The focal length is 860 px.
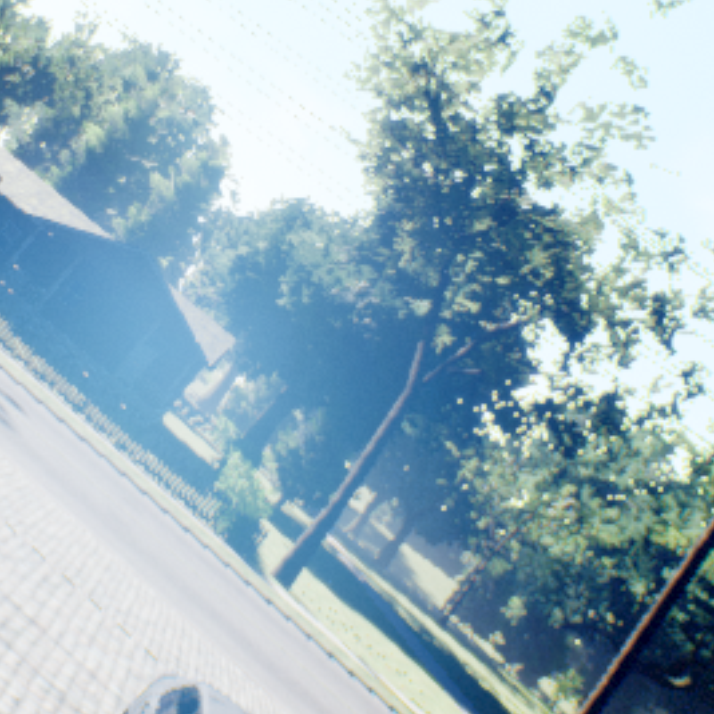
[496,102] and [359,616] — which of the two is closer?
[496,102]

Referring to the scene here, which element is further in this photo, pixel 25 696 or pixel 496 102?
pixel 496 102

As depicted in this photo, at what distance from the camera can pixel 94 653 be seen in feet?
38.8

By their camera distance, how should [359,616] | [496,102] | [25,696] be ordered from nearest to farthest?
1. [25,696]
2. [496,102]
3. [359,616]

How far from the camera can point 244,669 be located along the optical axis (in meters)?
17.3

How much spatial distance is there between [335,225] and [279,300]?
13024 mm

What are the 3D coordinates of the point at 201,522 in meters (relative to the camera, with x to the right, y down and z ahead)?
(-5.30, 5.28, 28.84)

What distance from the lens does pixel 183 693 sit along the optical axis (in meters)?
8.50

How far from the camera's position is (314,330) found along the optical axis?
52.1m

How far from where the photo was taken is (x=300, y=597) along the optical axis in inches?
1275

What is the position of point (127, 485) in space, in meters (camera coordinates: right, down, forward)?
(-6.76, 3.60, 24.76)

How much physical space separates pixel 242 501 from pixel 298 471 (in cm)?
3674

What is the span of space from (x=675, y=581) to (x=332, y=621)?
17991 millimetres

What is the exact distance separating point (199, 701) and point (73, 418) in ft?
66.8

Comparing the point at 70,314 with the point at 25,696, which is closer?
the point at 25,696

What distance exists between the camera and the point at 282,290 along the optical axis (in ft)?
195

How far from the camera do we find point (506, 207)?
106 feet

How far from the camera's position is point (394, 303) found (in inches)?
2057

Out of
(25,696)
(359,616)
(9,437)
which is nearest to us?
(25,696)

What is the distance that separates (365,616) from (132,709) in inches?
1426

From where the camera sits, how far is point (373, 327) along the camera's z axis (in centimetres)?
5371

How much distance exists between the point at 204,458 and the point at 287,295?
11299mm

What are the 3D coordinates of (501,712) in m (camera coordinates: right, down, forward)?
(7.42, 19.66, 55.33)
